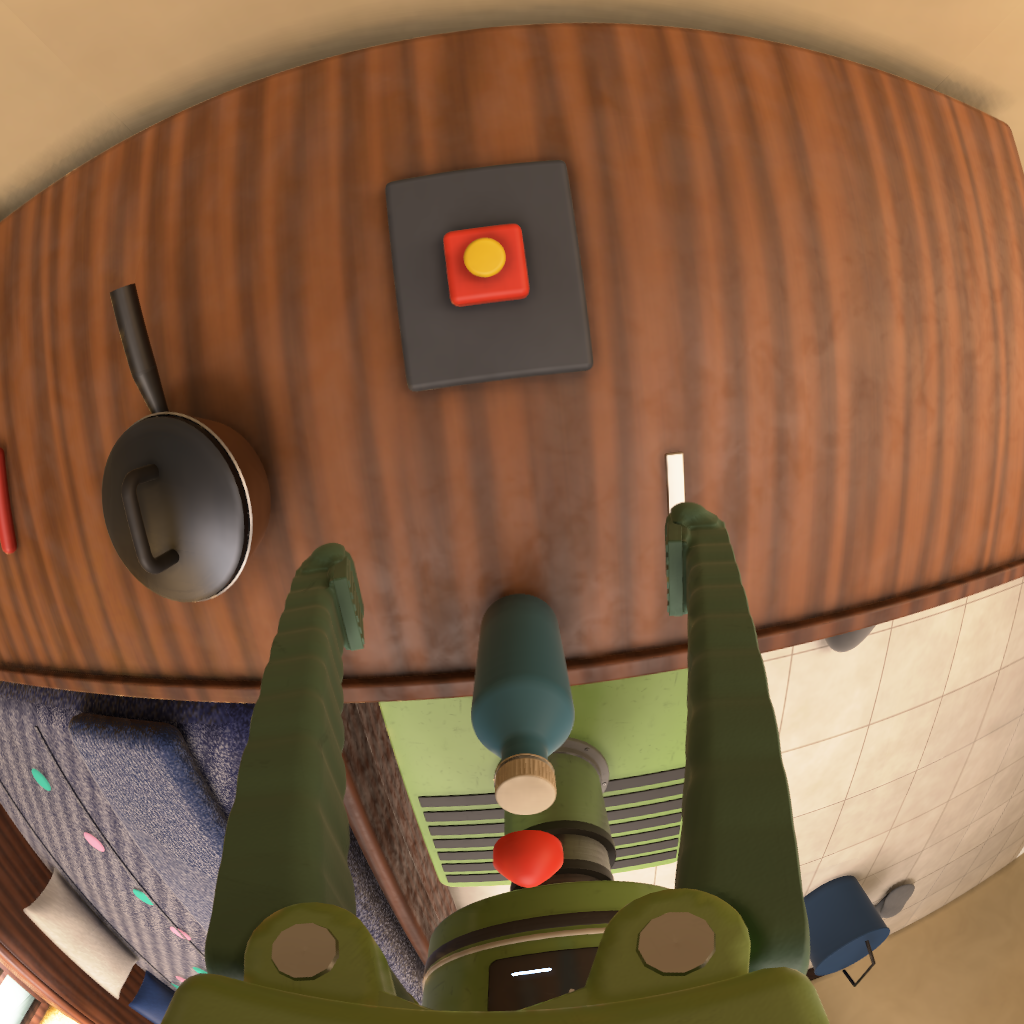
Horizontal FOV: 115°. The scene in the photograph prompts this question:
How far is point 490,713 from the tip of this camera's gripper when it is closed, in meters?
0.110

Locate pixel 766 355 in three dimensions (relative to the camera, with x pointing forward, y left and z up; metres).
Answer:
(0.374, -0.211, 0.130)

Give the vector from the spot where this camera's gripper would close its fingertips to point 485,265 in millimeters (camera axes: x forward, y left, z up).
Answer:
(78, 17, 187)

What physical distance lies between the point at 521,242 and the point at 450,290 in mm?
61

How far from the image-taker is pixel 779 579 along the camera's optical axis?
16.63 inches

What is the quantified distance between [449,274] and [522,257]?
52 mm

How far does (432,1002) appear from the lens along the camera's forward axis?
336 mm

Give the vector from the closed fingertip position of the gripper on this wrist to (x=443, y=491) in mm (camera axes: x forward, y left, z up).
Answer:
(169, 53, 40)

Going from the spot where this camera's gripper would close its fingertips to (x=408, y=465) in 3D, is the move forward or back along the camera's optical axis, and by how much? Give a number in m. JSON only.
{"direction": "forward", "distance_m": 0.164}

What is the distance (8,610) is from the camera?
17.17 inches

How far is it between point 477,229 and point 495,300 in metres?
0.054

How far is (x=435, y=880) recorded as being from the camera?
51.25 inches

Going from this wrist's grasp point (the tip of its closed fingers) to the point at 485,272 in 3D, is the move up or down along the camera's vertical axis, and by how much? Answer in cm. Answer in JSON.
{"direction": "up", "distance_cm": 18.2}

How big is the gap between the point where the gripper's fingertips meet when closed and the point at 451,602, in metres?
0.206

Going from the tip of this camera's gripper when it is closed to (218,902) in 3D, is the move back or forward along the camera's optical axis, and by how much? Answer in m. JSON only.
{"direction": "back", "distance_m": 0.180}

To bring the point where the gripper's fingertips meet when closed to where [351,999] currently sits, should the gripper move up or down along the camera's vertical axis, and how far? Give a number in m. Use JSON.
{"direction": "down", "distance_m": 0.031}

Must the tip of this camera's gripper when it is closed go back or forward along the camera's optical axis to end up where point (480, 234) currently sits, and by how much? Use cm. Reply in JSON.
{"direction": "forward", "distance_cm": 8.7}

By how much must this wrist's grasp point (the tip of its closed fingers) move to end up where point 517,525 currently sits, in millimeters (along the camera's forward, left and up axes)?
(176, -5, 13)

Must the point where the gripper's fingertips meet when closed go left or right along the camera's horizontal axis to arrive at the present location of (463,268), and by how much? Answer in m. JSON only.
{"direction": "left", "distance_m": 0.033}

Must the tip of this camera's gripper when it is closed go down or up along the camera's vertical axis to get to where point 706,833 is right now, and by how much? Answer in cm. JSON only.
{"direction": "down", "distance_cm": 2.4}
